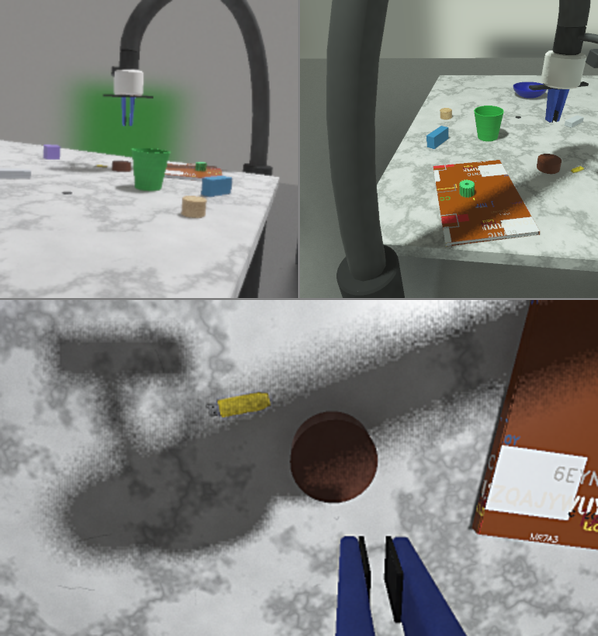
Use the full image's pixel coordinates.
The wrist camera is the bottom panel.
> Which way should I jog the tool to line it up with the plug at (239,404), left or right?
left
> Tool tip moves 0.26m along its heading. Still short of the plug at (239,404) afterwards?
no
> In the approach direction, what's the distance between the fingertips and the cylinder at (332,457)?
9.7cm
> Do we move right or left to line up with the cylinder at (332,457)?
left
